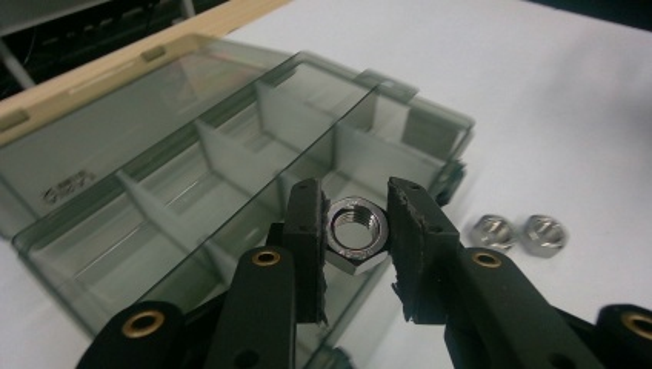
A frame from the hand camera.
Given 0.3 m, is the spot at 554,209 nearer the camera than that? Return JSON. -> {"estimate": true}
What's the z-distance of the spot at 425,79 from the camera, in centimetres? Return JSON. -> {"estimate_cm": 29.6}
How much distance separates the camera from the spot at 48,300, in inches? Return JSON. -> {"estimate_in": 6.5}
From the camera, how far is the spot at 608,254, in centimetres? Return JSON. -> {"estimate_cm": 19.1}
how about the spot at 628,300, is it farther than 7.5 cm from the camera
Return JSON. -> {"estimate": true}
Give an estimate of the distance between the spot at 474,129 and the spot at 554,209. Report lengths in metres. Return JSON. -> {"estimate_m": 0.080}
